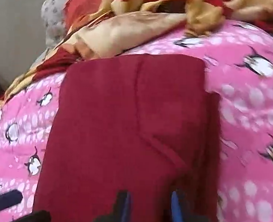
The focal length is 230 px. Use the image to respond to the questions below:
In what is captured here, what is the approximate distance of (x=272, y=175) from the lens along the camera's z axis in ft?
0.642

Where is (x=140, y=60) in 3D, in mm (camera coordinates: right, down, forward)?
(4, -57, 257)

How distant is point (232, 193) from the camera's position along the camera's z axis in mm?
190

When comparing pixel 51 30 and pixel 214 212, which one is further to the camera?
pixel 51 30

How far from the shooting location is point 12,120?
1.500ft

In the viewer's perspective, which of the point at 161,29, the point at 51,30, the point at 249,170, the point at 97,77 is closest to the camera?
the point at 249,170

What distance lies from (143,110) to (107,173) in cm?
6.8

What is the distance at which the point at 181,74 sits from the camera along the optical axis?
22.7cm

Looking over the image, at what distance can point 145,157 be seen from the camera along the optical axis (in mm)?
188

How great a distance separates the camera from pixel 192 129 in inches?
7.55

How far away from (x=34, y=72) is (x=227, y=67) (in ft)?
1.433

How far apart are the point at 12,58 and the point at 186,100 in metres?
1.748

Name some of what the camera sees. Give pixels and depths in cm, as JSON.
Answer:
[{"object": "garment", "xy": [122, 126], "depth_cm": 21.7}]

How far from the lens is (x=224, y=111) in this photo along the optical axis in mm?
254

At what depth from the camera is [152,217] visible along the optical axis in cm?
15.8

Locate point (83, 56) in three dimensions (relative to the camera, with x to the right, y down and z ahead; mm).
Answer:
(-100, -103, 416)

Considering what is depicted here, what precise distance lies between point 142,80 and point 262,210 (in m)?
0.176
